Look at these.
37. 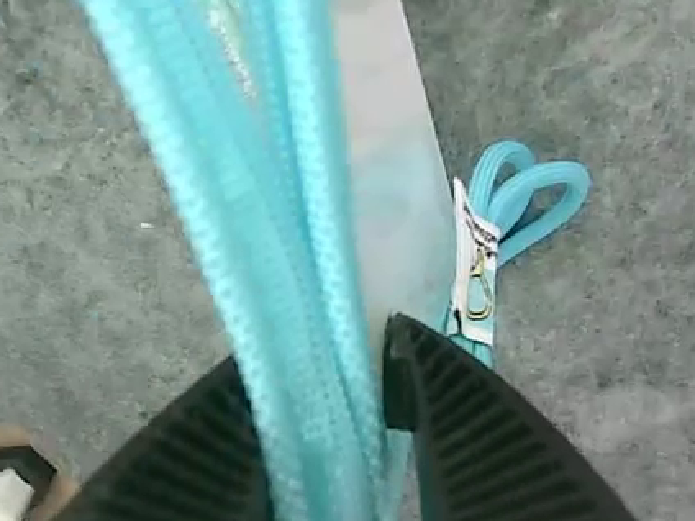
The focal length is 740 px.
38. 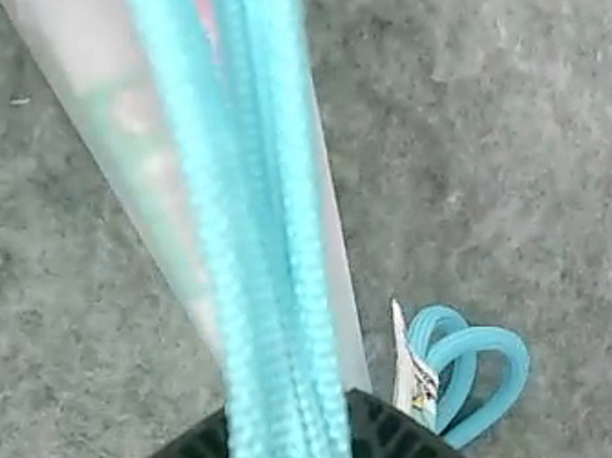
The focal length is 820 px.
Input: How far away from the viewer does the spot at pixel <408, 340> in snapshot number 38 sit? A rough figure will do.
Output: 0.21 m
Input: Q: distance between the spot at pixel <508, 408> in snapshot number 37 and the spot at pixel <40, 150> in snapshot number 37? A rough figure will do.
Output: 0.15 m
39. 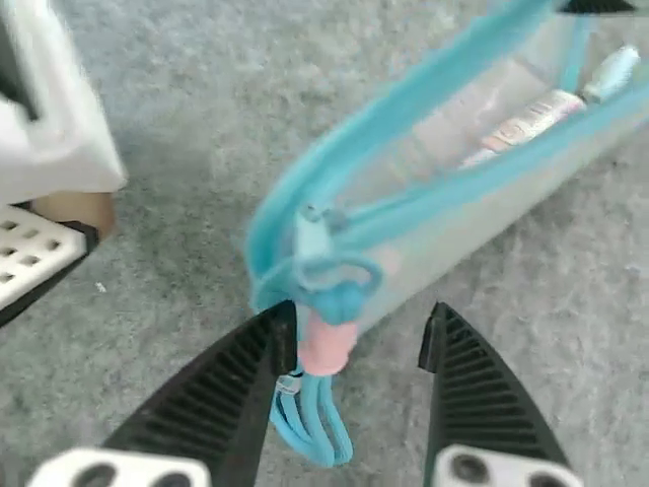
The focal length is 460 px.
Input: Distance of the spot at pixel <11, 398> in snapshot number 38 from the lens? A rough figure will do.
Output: 0.20 m
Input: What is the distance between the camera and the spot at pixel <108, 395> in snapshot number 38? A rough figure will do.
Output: 0.20 m
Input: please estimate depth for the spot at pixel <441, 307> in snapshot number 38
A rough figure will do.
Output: 0.21 m
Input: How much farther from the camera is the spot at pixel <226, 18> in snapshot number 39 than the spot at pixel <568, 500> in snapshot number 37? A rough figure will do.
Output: 0.13 m
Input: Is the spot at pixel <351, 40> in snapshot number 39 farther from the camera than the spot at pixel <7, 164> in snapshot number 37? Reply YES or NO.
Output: YES
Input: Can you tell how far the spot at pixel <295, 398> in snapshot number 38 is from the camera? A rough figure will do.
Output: 0.12 m
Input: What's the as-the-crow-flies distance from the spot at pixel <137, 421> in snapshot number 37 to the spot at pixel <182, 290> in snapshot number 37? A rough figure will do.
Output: 0.05 m
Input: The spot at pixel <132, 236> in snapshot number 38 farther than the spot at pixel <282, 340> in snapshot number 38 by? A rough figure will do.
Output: 0.09 m
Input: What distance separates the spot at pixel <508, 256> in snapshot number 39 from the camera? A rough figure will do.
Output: 0.25 m
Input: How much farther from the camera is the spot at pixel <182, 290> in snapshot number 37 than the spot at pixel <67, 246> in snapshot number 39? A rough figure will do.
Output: 0.03 m
